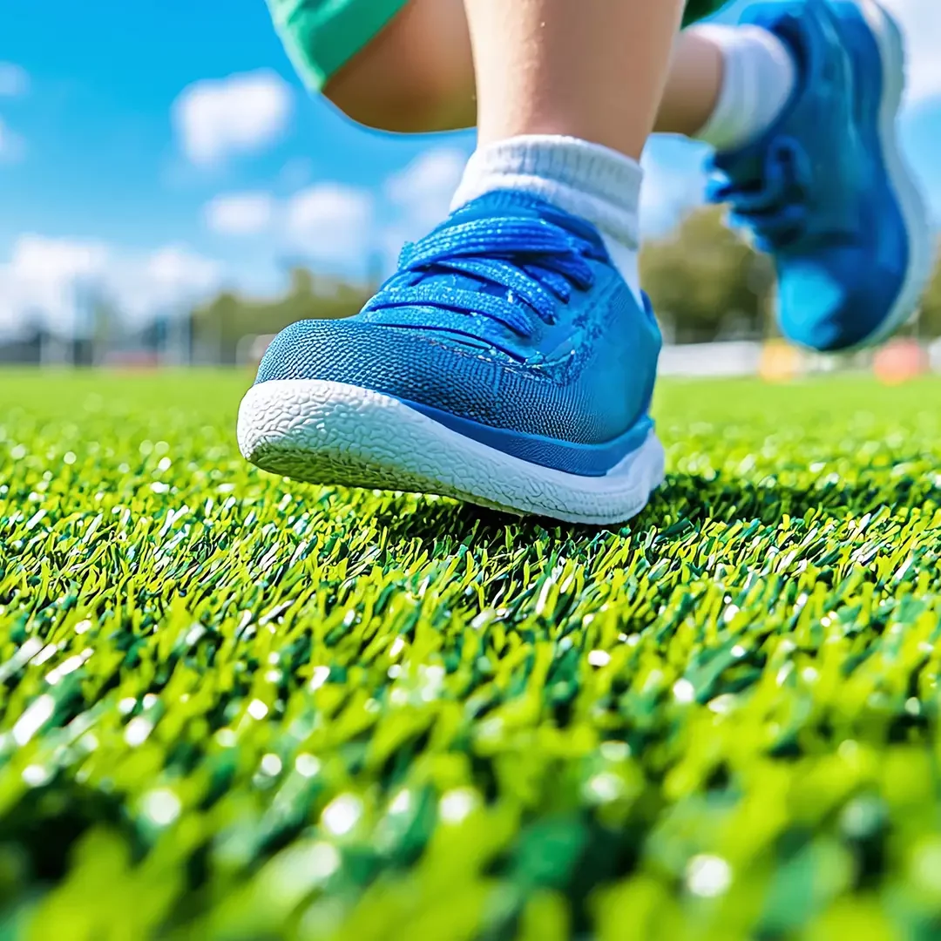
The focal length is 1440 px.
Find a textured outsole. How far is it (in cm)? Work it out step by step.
Position in the image: (423, 455)
Endpoints: (238, 416), (648, 500)
Apparent span = √((648 - 238)² + (500 - 416)²) = 419 px
Real span ≈ 13.3 cm
Depth = focal length × real span / apparent span = 1440 × 13.3 / 419 = 45.7 cm
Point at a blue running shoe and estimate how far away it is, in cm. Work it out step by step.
Position in the image: (475, 375)
Endpoints: (242, 406), (660, 345)
Apparent span = √((660 - 242)² + (406 - 345)²) = 422 px
Real span ≈ 14.3 cm
Depth = focal length × real span / apparent span = 1440 × 14.3 / 422 = 48.8 cm
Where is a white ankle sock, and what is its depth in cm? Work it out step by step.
Position in the image: (566, 187)
Endpoints: (482, 148), (636, 218)
Apparent span = √((636 - 482)² + (218 - 148)²) = 169 px
Real span ≈ 6.4 cm
Depth = focal length × real span / apparent span = 1440 × 6.4 / 169 = 54.5 cm
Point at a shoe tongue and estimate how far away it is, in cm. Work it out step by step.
Position in the image: (520, 210)
Endpoints: (458, 208), (596, 228)
Apparent span = √((596 - 458)² + (228 - 208)²) = 139 px
Real span ≈ 5.2 cm
Depth = focal length × real span / apparent span = 1440 × 5.2 / 139 = 53.9 cm
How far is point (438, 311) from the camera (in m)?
0.498
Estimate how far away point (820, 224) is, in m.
0.745
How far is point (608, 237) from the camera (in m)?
0.563
